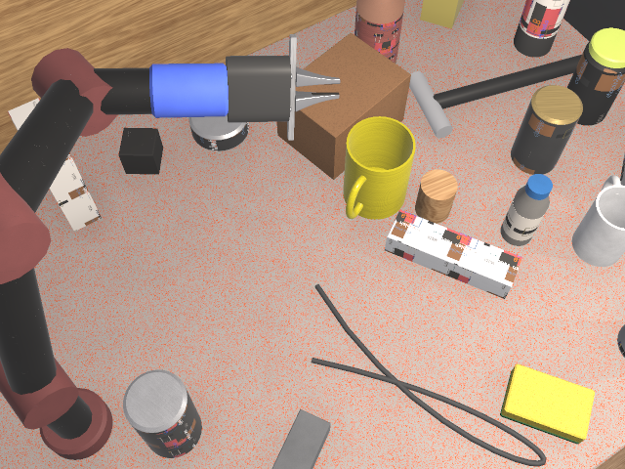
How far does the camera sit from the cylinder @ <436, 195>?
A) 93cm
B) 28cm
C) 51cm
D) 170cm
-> A
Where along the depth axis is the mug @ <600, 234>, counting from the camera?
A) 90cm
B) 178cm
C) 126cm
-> A
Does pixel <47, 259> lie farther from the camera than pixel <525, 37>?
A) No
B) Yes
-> A
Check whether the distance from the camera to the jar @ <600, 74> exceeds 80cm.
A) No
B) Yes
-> B
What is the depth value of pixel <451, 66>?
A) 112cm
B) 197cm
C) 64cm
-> A
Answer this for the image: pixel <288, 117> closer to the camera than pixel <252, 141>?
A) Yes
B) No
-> A
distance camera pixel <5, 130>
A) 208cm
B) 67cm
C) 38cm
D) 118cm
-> D
